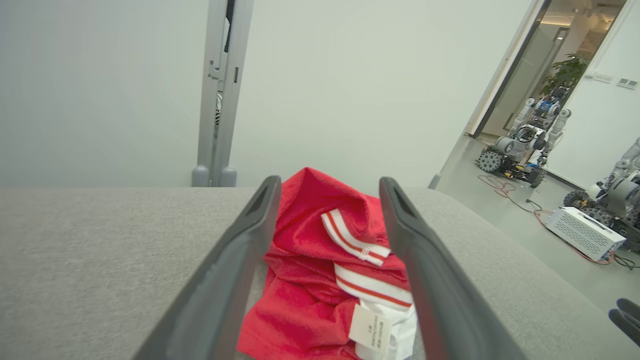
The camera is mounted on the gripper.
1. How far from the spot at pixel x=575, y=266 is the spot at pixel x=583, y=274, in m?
0.06 m
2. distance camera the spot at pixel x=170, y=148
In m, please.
0.57 m
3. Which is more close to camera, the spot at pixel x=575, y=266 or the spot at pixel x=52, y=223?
the spot at pixel x=52, y=223
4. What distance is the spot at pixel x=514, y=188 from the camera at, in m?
2.24 m
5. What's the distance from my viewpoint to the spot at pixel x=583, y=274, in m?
1.26 m
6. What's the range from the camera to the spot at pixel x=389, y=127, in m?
0.84 m
